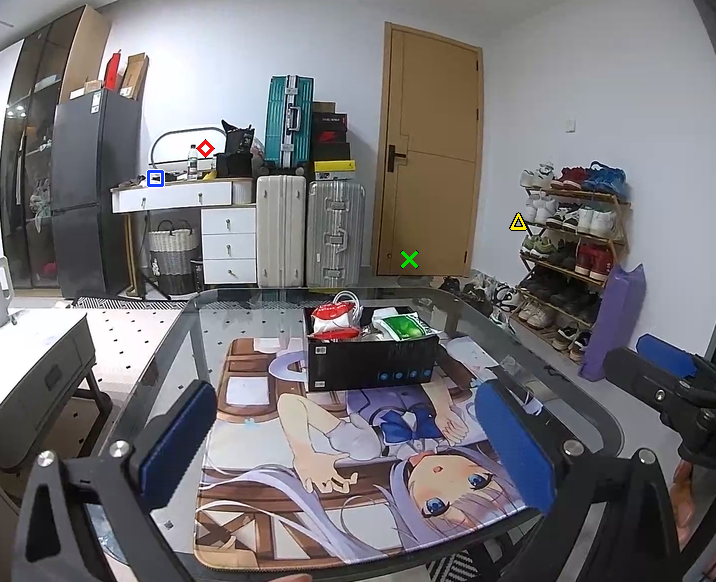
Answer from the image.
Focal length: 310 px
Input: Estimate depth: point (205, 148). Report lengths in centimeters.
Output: 182 cm
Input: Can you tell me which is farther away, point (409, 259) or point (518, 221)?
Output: Point (409, 259)
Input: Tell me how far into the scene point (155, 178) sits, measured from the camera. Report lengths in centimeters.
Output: 156 cm
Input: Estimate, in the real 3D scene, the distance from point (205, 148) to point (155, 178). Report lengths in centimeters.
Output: 45 cm
